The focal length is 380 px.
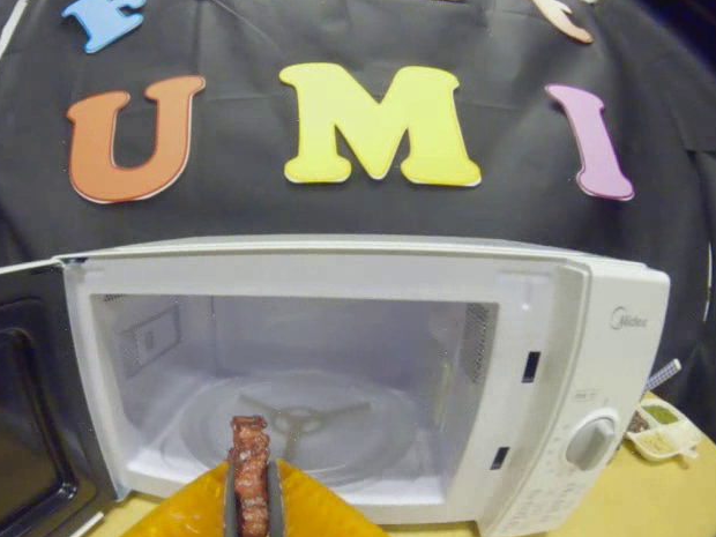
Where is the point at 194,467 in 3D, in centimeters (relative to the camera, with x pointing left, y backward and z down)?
(13.4, -25.8, 20.0)

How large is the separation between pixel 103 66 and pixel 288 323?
67.2cm

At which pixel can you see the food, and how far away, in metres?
(250, 469), 0.109 metres

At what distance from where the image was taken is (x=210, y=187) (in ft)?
1.905

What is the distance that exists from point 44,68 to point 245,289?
77.6cm

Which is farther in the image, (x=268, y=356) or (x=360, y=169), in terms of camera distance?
(x=360, y=169)

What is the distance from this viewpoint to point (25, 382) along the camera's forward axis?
163 millimetres

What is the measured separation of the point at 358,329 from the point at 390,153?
35.0cm

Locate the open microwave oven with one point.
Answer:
(350,381)

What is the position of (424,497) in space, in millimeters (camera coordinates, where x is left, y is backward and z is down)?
(-71, -245, 201)

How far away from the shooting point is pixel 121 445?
9.15 inches

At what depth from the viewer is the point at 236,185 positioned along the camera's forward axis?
58.9cm

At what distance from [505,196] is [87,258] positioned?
0.635 metres

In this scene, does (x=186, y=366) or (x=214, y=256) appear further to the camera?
(x=186, y=366)

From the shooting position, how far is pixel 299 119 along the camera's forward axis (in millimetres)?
606

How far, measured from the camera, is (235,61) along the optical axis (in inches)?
22.83

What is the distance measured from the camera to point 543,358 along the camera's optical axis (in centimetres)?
21.4

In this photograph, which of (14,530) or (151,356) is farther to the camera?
(151,356)

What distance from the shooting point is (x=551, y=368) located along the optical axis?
20.5 centimetres
